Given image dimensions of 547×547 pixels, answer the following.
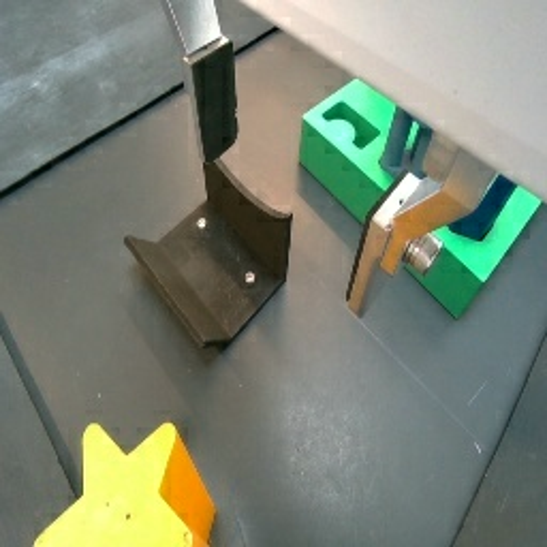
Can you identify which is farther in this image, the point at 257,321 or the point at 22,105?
the point at 22,105

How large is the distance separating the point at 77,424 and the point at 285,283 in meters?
0.21

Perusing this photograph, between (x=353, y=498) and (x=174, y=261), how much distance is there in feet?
0.76

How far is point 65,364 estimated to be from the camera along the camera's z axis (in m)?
0.30

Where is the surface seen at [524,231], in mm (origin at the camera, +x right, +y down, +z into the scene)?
(296, -36, 380)

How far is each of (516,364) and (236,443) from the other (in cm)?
26.3

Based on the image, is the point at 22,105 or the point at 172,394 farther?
the point at 22,105

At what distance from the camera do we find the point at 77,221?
374 mm

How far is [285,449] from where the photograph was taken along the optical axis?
0.887ft

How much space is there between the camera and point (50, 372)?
11.59 inches

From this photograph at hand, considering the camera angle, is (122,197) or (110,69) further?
(110,69)

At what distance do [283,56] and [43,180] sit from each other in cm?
37.2

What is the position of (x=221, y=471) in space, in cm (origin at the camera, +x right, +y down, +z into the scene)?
(-3.7, 11.7, 26.2)

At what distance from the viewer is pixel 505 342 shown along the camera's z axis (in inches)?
12.47

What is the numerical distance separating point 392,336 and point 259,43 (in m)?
0.43

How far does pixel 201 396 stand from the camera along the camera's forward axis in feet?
0.95

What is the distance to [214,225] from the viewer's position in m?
0.36

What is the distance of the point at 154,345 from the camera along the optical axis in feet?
1.01

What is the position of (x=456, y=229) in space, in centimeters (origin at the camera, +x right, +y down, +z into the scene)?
(17.7, -3.1, 31.1)

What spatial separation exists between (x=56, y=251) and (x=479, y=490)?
425 millimetres

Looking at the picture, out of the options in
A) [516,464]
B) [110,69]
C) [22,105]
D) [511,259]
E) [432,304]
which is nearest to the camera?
[516,464]

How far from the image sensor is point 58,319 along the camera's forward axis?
31.9 cm

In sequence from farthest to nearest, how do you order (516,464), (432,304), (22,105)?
(22,105), (432,304), (516,464)
